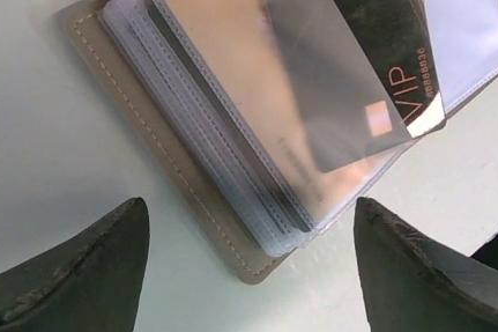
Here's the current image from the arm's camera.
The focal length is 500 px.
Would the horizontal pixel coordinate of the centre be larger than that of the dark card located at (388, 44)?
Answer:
No.
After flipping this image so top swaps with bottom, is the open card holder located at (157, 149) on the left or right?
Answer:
Left.
